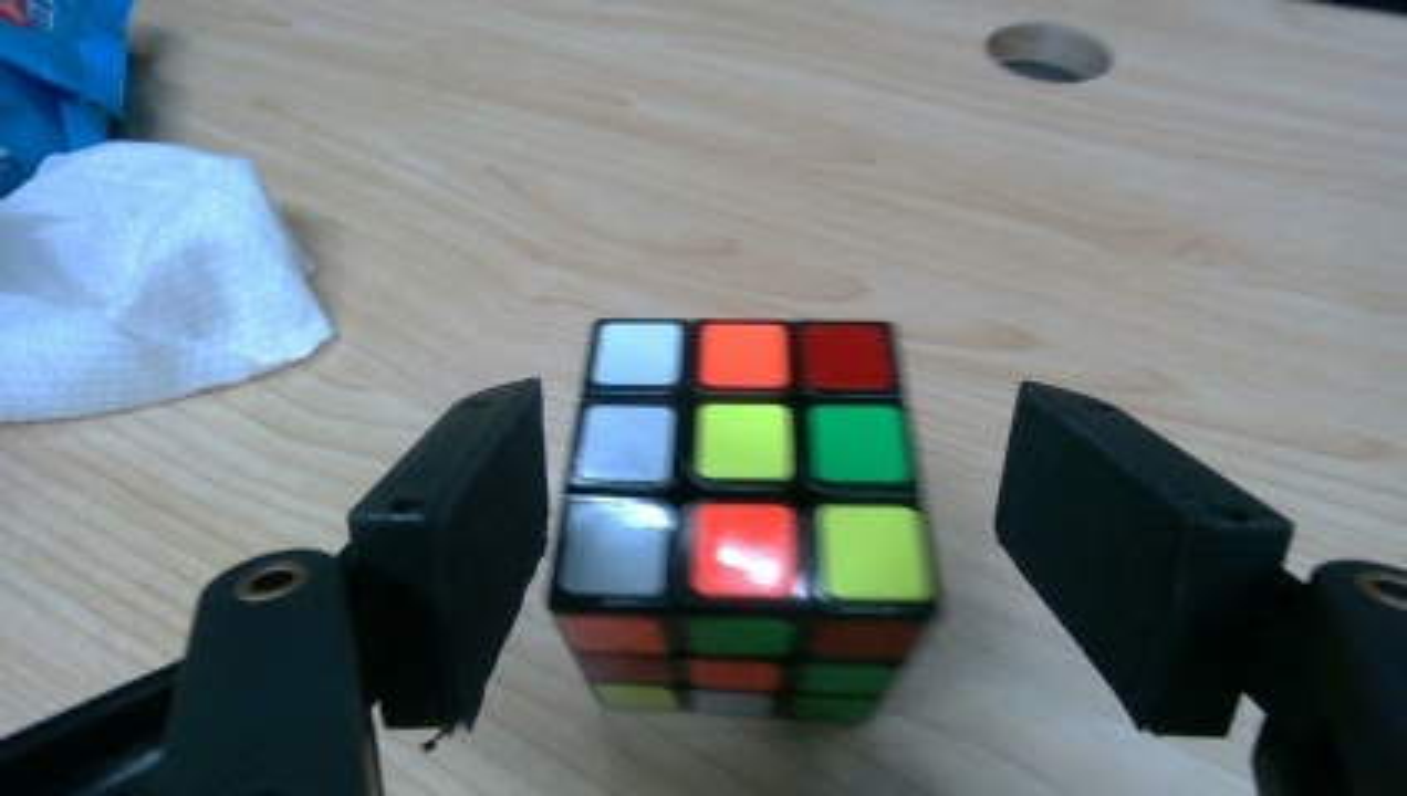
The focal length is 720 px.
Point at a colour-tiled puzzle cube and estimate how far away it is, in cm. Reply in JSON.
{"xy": [748, 449], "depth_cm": 9.3}
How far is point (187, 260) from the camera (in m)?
0.194
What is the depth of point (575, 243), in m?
0.231
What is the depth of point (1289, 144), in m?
0.252
